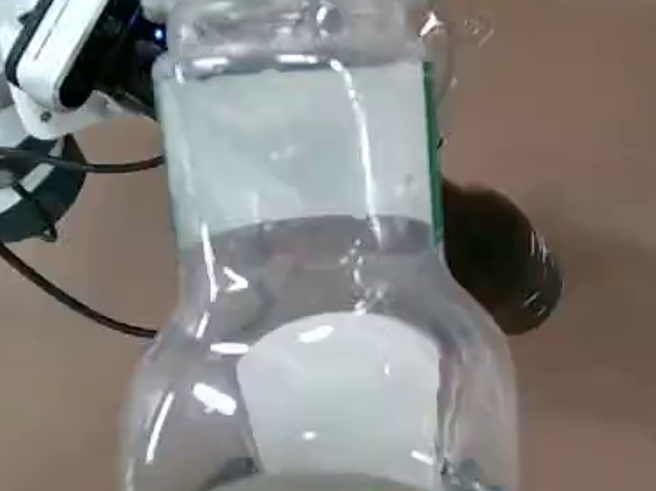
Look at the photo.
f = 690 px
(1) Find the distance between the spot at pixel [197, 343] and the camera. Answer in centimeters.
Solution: 11.3 centimeters
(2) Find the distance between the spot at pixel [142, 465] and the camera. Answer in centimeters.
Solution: 11.2 centimeters
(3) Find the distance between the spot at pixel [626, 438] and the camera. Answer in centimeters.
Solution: 52.1 centimeters
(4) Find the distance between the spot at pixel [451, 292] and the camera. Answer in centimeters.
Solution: 11.5 centimeters
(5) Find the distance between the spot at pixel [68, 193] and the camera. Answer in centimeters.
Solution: 45.1 centimeters
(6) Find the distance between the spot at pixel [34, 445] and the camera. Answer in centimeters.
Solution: 82.5 centimeters
